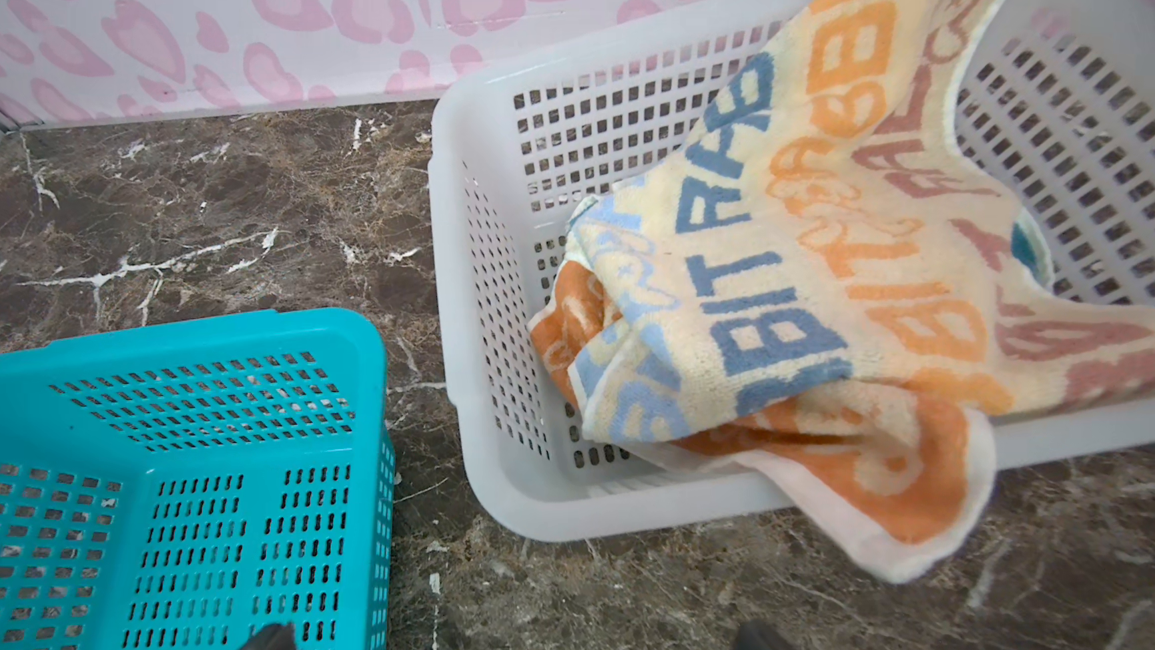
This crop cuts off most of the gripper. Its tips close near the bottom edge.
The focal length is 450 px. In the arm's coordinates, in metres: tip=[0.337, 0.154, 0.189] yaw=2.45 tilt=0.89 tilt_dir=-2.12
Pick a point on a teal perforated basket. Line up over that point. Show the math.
Teal perforated basket: at (139, 500)
Where the gripper would land: (565, 618)
Offset right in the image ≈ -0.298 m
Offset up in the image ≈ 0.074 m
Image right, in the arm's axes = (cos(yaw), sin(yaw)) = (cos(2.45), sin(2.45)) = (-0.770, 0.638)
Image up, in the arm's axes = (-sin(yaw), cos(yaw)) = (-0.638, -0.770)
Move = offset right × image right + offset up × image up = -0.298 × (-0.770, 0.638) + 0.074 × (-0.638, -0.770) = (0.182, -0.247) m
New position = tip + move = (0.337, 0.154) + (0.182, -0.247) = (0.519, -0.093) m
Distance to move = √(0.182² + (-0.247)²) = 0.307 m
Lined up before the move (within 0.02 m)? 0.307 ≥ 0.02, so no
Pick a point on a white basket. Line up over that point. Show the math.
White basket: at (566, 119)
Where the gripper would land: (565, 618)
Offset right in the image ≈ 0.022 m
Offset up in the image ≈ 0.281 m
Image right, in the arm's axes = (cos(yaw), sin(yaw)) = (cos(2.45), sin(2.45)) = (-0.770, 0.638)
Image up, in the arm's axes = (-sin(yaw), cos(yaw)) = (-0.638, -0.770)
Move = offset right × image right + offset up × image up = 0.022 × (-0.770, 0.638) + 0.281 × (-0.638, -0.770) = (-0.196, -0.202) m
New position = tip + move = (0.337, 0.154) + (-0.196, -0.202) = (0.141, -0.048) m
Distance to move = √((-0.196)² + (-0.202)²) = 0.281 m
Lined up before the move (within 0.02 m)? 0.281 ≥ 0.02, so no
